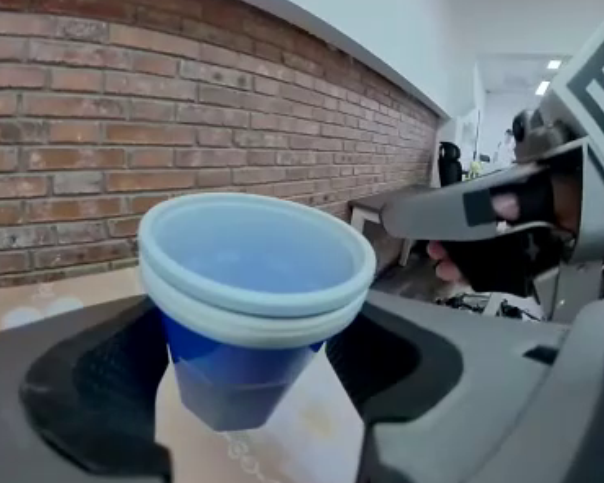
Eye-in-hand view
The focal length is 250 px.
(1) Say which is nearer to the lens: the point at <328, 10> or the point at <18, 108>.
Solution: the point at <18, 108>
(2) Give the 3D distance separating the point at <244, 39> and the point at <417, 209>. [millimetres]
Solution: roughly 718 millimeters
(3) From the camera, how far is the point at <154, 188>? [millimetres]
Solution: roughly 536 millimeters
